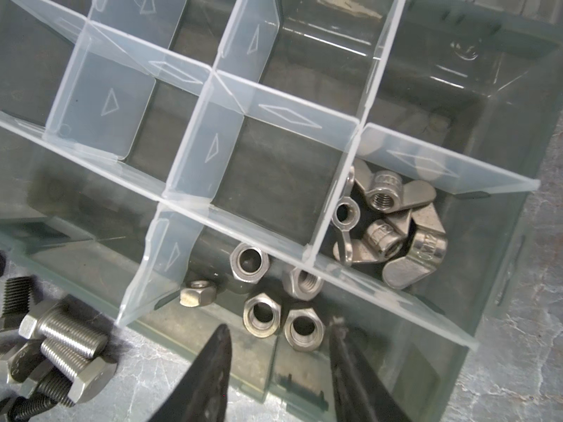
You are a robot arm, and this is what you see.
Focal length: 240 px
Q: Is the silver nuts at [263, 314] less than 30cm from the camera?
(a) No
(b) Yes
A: (b)
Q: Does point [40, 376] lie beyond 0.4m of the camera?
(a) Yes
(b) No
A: (b)
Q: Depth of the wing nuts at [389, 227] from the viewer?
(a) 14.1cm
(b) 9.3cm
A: (a)
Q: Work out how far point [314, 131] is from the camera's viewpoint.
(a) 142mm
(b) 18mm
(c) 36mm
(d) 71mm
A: (a)
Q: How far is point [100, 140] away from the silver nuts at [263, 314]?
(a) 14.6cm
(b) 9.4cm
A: (a)
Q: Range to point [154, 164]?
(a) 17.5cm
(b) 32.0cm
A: (a)
